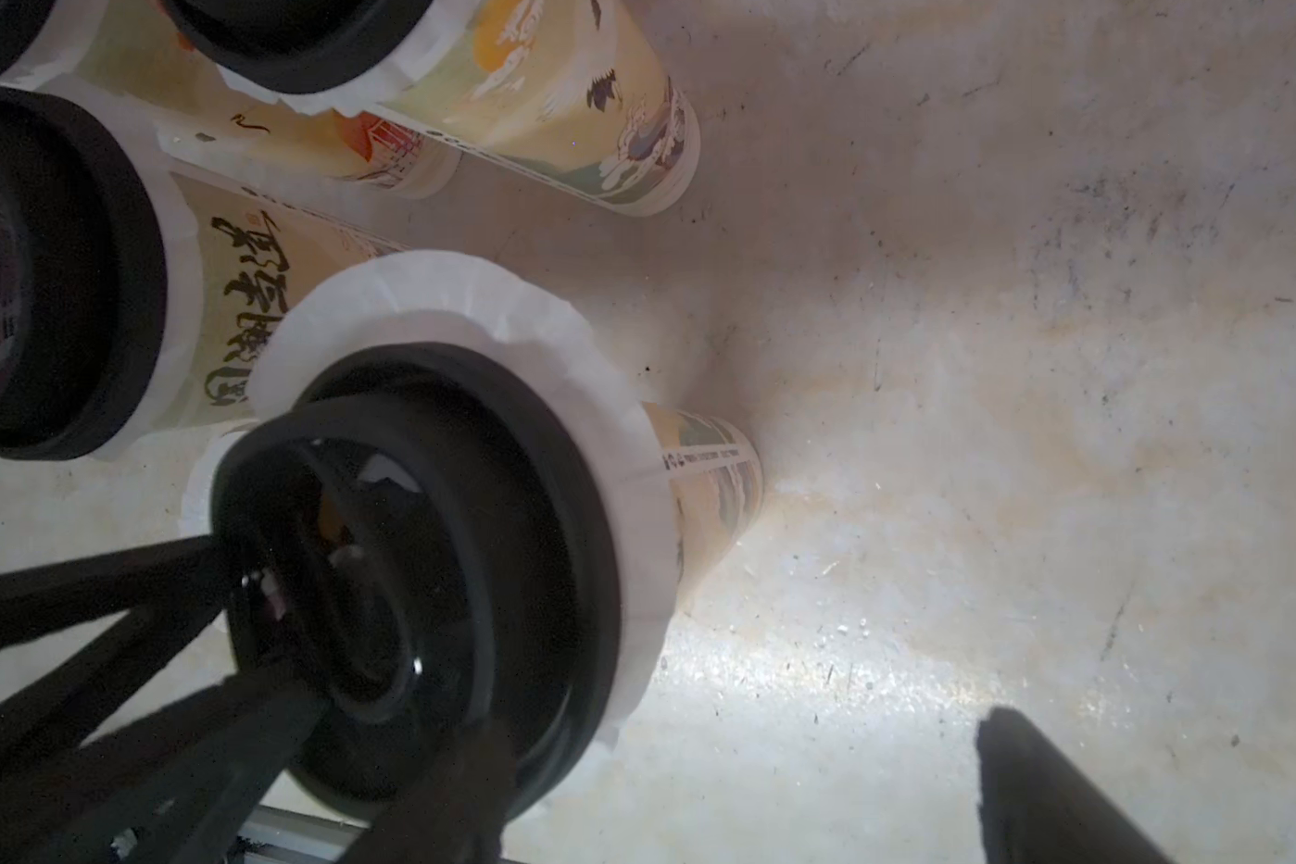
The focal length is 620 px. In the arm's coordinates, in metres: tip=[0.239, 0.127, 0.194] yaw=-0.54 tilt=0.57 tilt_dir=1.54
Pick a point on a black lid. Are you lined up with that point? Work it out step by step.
Black lid: at (5, 283)
Where the gripper would land: (866, 553)
Error right in the image ≈ -0.186 m
Error up in the image ≈ 0.079 m
Image right, in the arm's axes = (cos(yaw), sin(yaw)) = (cos(-0.54), sin(-0.54)) = (0.858, -0.514)
Image up, in the arm's axes = (-sin(yaw), cos(yaw)) = (0.514, 0.858)
Move = error right × image right + error up × image up = -0.186 × (0.858, -0.514) + 0.079 × (0.514, 0.858) = (-0.119, 0.163) m
Target = tip + move = (0.239, 0.127) + (-0.119, 0.163) = (0.120, 0.290) m
Distance to move = √((-0.119)² + 0.163²) = 0.202 m
Lined up (within 0.02 m)? 0.202 ≥ 0.02, so no
